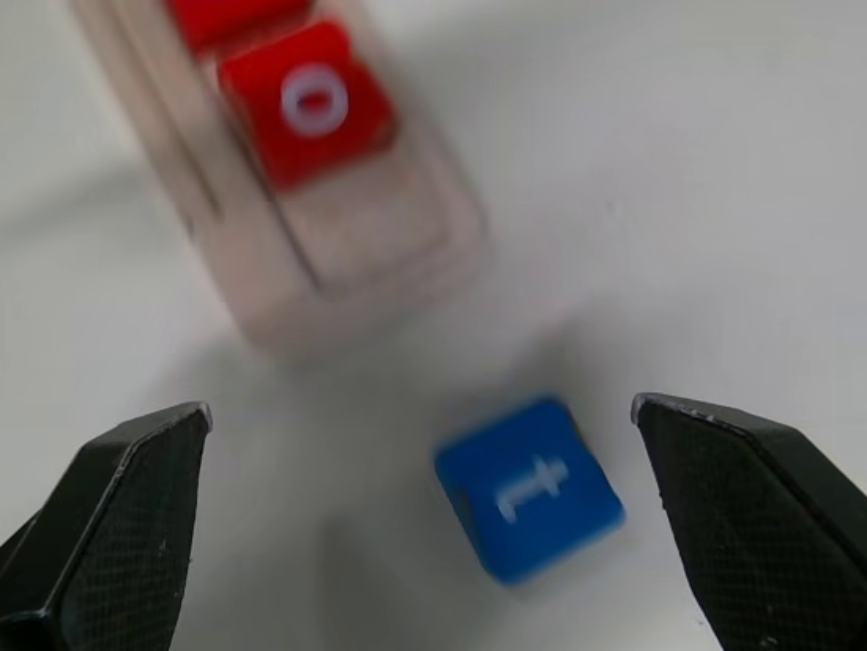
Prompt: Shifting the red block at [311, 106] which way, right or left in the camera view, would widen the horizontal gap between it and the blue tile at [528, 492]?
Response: left

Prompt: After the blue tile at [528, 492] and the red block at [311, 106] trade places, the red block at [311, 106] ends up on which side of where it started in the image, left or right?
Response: right

